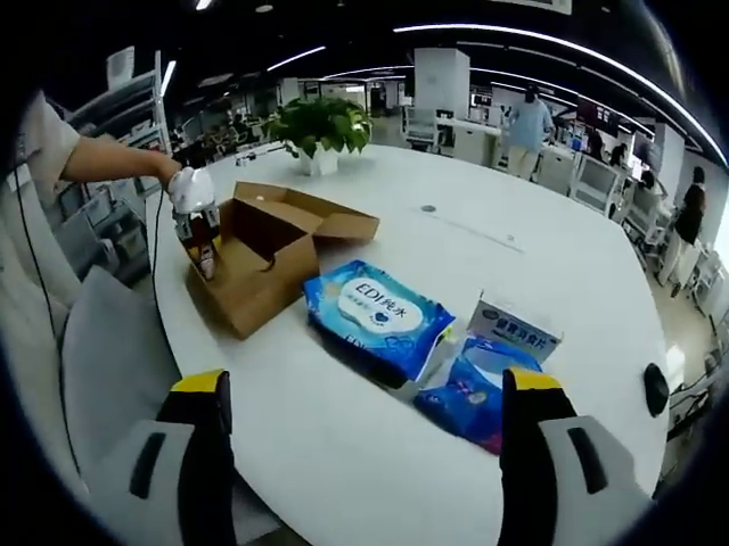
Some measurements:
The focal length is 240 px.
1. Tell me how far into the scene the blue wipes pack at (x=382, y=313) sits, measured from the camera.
Around 274 millimetres.
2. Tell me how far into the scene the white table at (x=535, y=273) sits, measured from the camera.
Around 369 millimetres.
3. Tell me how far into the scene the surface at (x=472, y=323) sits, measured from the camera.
Around 270 millimetres.
